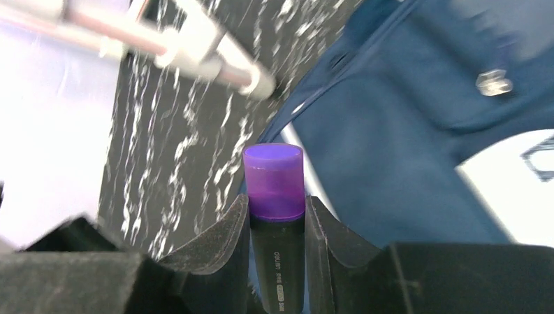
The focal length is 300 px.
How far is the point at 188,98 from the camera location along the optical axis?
0.532 metres

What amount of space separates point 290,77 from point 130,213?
43.5cm

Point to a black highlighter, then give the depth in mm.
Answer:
(276,264), 140 mm

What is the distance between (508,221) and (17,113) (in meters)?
0.758

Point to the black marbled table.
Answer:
[170, 152]

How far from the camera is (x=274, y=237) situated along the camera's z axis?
0.438 ft

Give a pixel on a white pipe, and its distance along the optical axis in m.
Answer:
(198, 43), 0.294 m

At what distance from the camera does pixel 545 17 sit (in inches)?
7.92

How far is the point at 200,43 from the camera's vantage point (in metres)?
0.294

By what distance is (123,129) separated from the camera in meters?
0.644

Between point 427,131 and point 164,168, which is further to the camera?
point 164,168

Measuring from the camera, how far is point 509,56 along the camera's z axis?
0.209 metres

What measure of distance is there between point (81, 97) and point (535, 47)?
2.465ft

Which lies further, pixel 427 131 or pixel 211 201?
pixel 211 201

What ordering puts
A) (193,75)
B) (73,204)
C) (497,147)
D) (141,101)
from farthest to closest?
(73,204)
(141,101)
(193,75)
(497,147)

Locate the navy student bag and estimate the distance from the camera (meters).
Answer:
[407, 152], 0.230 meters

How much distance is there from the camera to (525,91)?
0.657 feet

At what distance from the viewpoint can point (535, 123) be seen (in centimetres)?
19.5

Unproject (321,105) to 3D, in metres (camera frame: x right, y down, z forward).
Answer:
(0.041, -0.048, 0.280)

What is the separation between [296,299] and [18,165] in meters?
0.680

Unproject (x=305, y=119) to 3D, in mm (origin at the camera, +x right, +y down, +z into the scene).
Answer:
(27, -36, 286)
